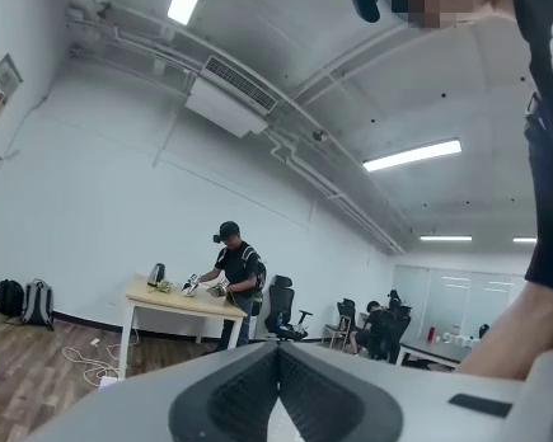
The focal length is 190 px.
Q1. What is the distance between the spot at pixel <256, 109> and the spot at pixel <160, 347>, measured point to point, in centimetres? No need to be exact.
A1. 296 cm

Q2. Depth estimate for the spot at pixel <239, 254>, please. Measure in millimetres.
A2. 1918 mm

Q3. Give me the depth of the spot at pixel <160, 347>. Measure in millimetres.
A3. 1659 mm

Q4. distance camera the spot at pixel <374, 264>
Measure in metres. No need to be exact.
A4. 4.96 m

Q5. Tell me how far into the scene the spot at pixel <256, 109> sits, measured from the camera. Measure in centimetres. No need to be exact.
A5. 217 cm

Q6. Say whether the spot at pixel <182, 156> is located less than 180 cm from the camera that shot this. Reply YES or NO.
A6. NO

